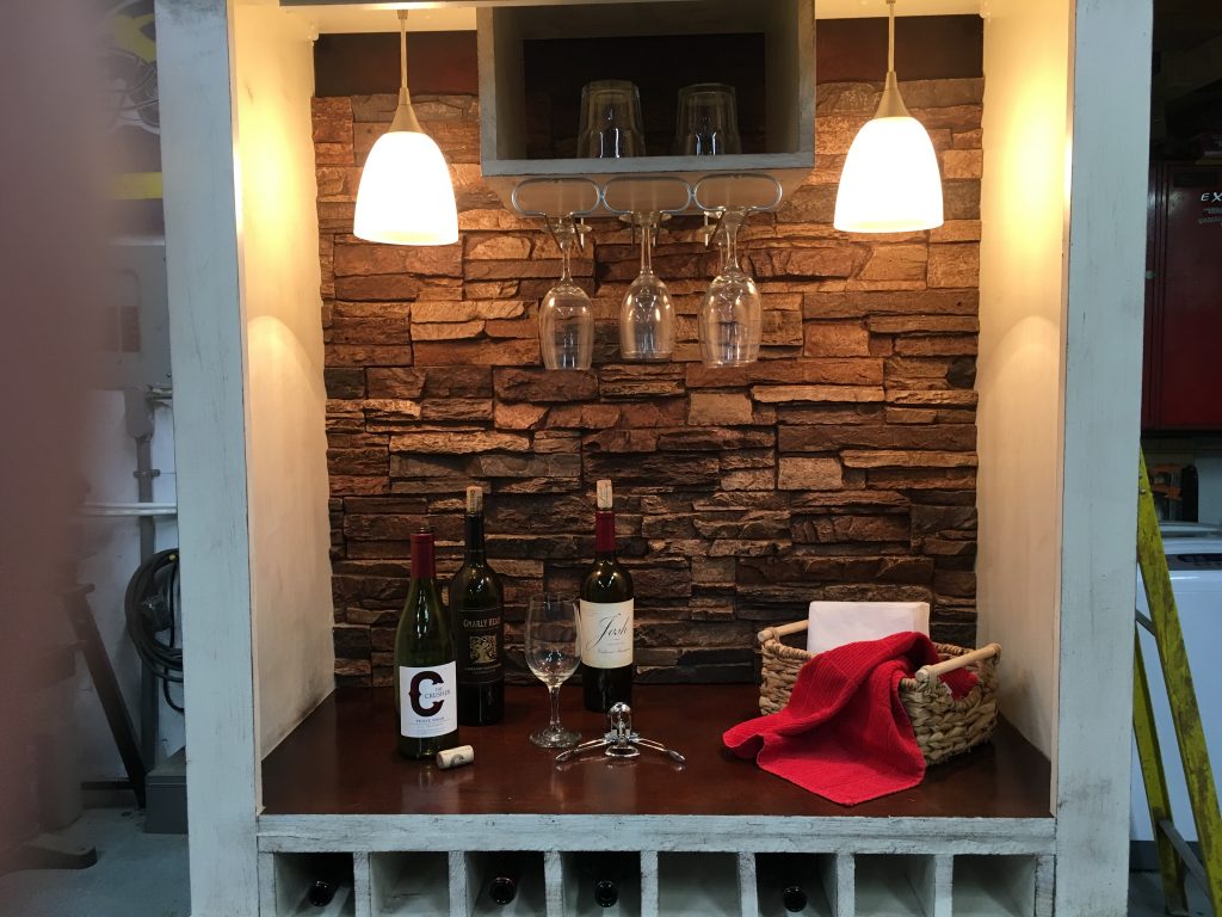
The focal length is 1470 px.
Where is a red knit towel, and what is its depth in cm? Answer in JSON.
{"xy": [847, 722], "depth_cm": 188.5}
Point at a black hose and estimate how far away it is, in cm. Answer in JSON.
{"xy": [156, 617], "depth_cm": 305.9}
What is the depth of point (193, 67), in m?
1.72
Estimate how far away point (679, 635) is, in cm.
219.7
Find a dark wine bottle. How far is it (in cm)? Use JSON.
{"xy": [606, 615], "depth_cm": 198.7}
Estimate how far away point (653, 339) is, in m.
1.88
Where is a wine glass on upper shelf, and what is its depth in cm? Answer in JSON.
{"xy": [730, 306], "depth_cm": 186.6}
